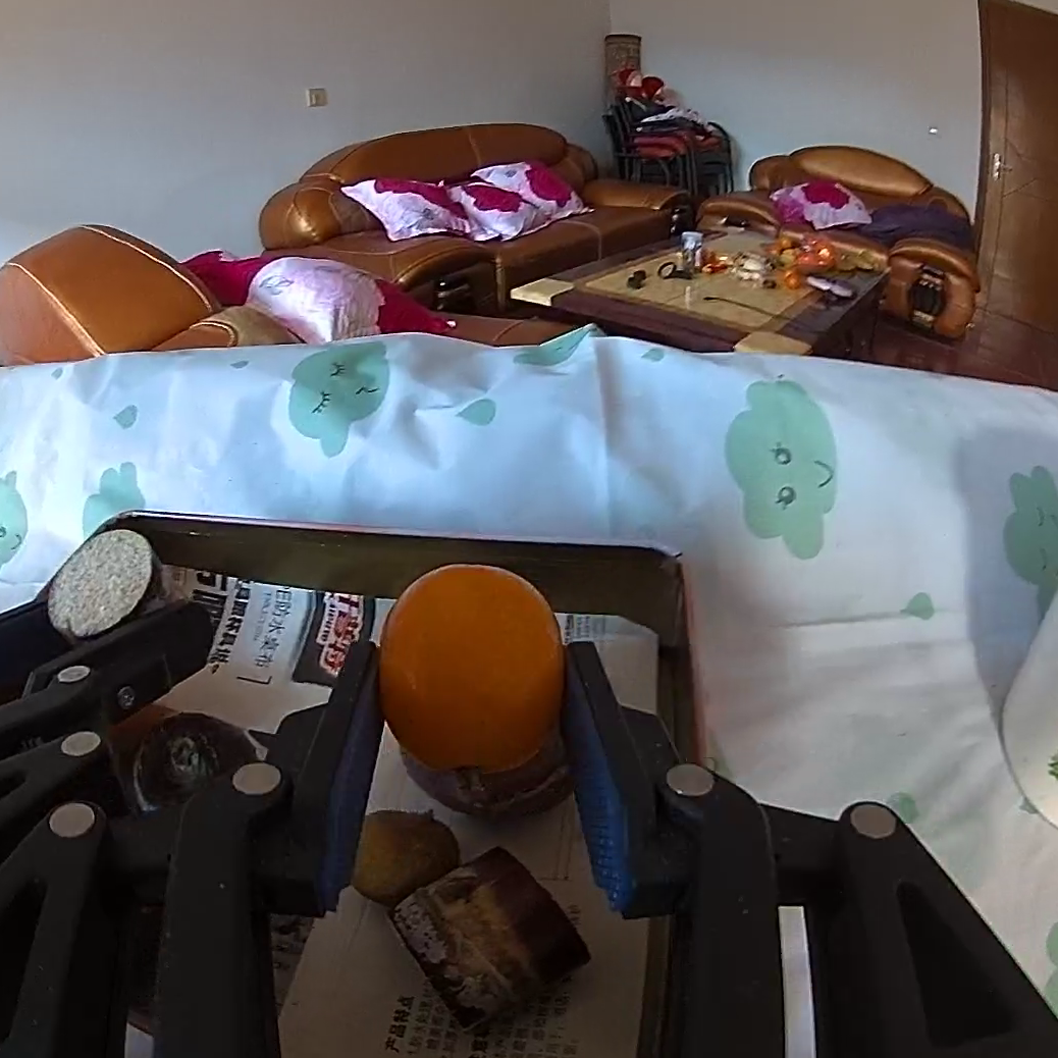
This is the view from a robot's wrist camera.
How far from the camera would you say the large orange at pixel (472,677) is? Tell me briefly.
The large orange at pixel (472,677) appears at a camera distance of 10.2 centimeters.
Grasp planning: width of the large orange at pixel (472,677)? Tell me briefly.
Side to side, the width of the large orange at pixel (472,677) is about 3.2 centimeters.
